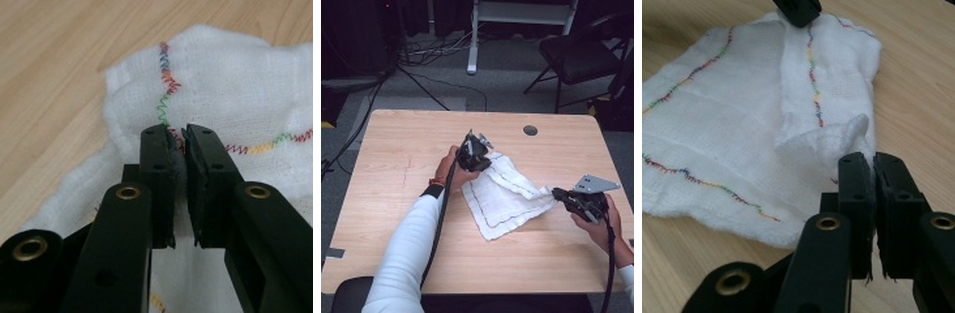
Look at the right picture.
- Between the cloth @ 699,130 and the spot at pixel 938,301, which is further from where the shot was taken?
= cloth @ 699,130
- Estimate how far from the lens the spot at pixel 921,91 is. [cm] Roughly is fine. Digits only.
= 26
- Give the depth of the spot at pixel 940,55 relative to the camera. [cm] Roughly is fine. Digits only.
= 30
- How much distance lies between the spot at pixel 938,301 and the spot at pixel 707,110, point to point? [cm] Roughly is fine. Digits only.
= 21
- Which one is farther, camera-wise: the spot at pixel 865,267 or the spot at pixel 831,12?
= spot at pixel 831,12
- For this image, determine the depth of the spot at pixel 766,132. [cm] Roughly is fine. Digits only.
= 22
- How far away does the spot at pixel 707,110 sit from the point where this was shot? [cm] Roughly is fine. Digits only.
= 23
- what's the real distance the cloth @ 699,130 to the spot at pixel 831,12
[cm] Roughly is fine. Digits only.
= 23
